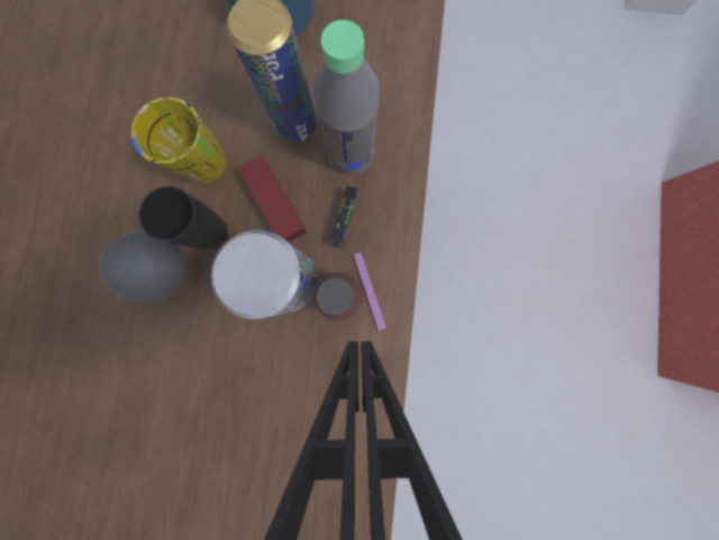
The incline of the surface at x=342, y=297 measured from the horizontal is 0°.
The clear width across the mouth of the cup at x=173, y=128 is 2.5 inches.
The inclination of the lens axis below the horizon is 85°.
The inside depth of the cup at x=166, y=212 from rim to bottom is 3.0 inches.
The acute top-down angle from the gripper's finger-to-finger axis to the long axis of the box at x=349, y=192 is 73°.
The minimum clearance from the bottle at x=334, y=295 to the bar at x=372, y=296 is 0.2 inches.
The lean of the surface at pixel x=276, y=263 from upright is 90°.
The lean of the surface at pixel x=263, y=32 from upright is 90°.
